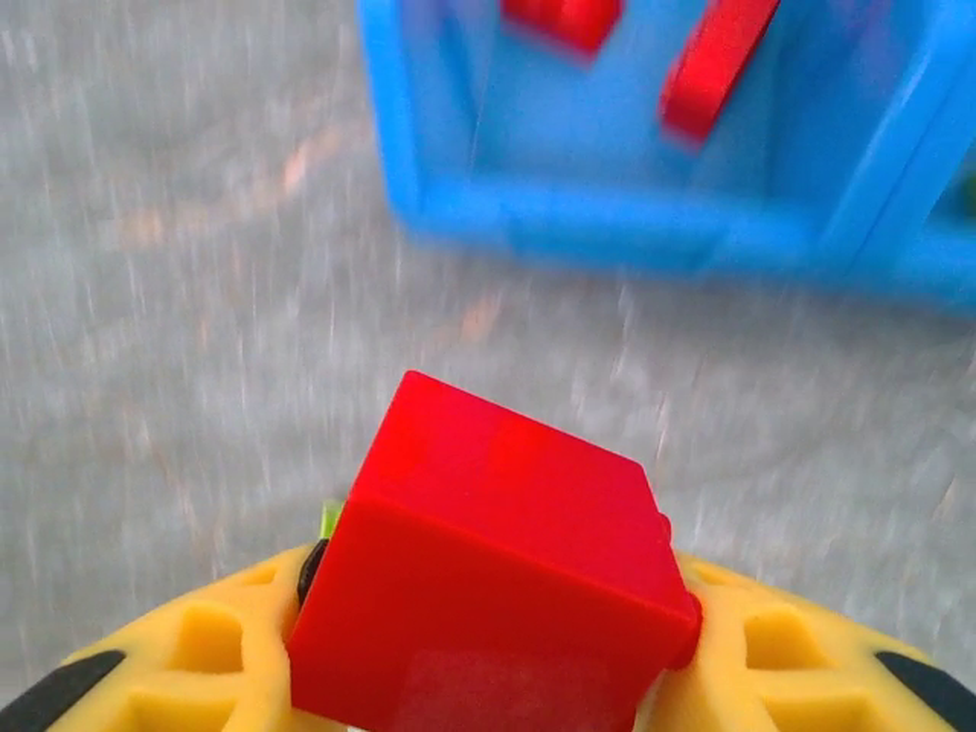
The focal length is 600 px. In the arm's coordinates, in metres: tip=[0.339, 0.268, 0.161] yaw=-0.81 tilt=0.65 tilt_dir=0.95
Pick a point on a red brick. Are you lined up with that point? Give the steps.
Red brick: pixel (496, 580)
Going straight down, the gripper lands at: (496, 585)
Gap right in the image ≈ 0.004 m
Gap up in the image ≈ 0.006 m
Image right, in the arm's axes = (cos(yaw), sin(yaw)) = (cos(-0.81), sin(-0.81)) = (0.689, -0.724)
Image up, in the arm's axes = (-sin(yaw), cos(yaw)) = (0.724, 0.689)
Move = gap right × image right + gap up × image up = 0.004 × (0.689, -0.724) + 0.006 × (0.724, 0.689) = (0.007, 0.001) m
Target = tip + move = (0.339, 0.268) + (0.007, 0.001) = (0.346, 0.269) m
Length of the move = √(0.007² + 0.001²) = 0.007 m
Lined up (within 0.02 m)? 0.007 < 0.02, so yes
